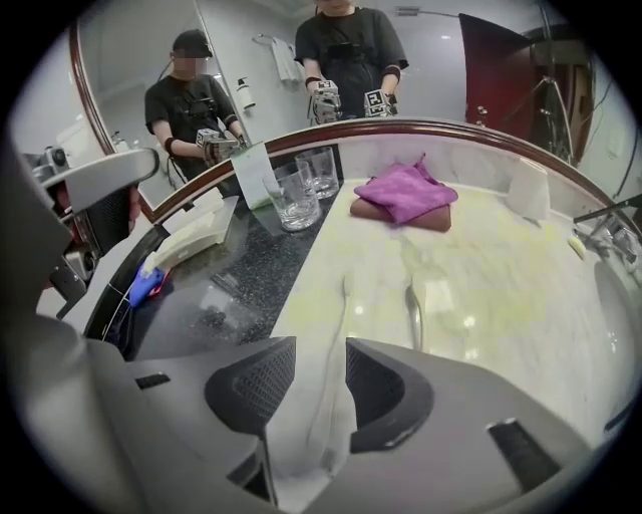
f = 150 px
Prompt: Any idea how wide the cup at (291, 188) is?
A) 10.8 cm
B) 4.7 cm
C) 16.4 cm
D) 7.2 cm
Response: D)

